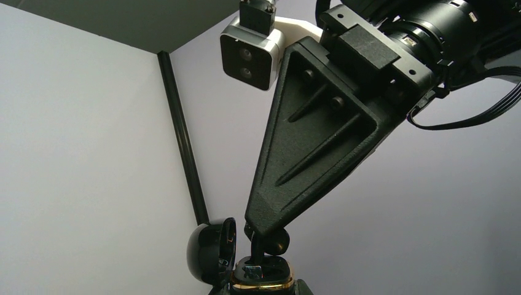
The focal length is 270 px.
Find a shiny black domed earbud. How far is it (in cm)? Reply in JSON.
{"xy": [211, 251], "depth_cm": 10.8}
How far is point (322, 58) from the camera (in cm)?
13.7
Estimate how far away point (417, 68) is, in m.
0.13
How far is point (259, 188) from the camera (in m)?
0.13
